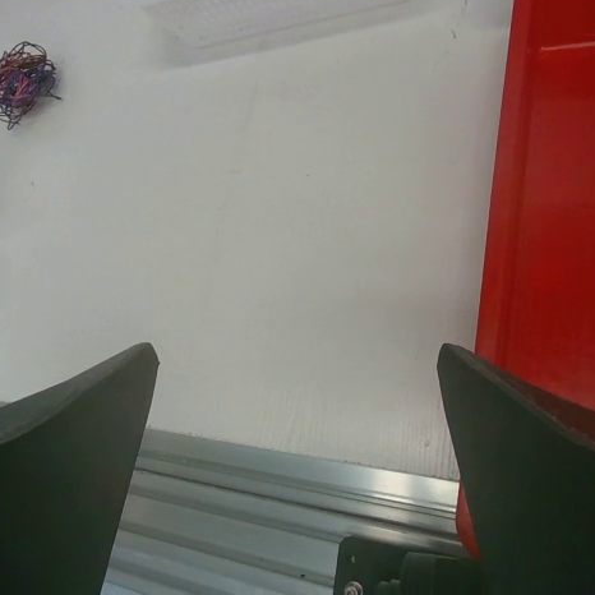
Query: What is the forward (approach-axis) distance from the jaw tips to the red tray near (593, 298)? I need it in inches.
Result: ~5.6 inches
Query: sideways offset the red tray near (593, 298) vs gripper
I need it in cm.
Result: Right by 21.4 centimetres
